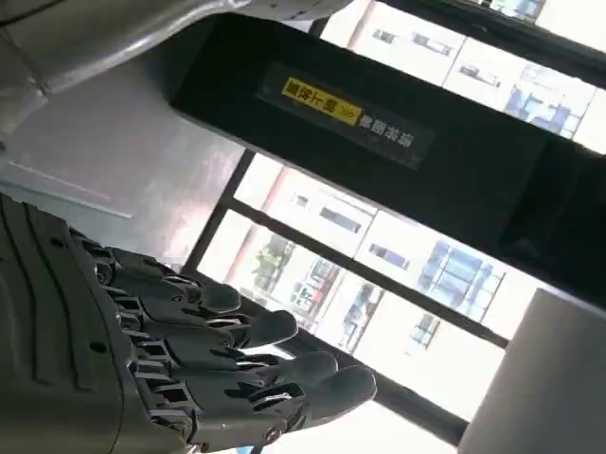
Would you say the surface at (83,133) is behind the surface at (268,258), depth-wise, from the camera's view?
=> No
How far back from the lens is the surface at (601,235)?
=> 40.1 cm
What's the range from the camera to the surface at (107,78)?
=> 35.5 cm
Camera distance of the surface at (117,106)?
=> 38.5 cm
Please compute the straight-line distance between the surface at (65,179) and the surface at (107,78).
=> 10.1 cm
